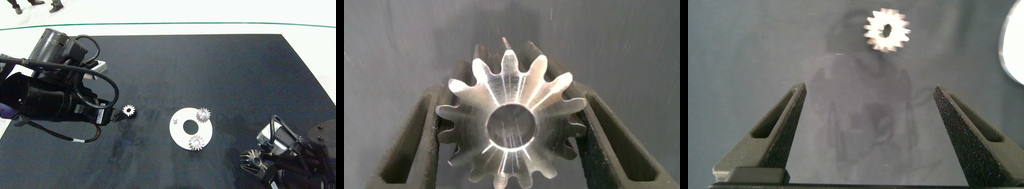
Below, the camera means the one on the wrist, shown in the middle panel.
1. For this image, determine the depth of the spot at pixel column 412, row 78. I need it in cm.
about 17.3 cm
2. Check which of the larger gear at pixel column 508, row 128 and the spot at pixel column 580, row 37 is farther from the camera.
the spot at pixel column 580, row 37
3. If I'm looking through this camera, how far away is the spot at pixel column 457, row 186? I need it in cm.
about 18.8 cm
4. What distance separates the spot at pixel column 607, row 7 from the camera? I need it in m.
about 0.170 m
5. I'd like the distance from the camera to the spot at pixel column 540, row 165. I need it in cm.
about 10.2 cm
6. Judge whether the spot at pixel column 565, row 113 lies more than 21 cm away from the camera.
no
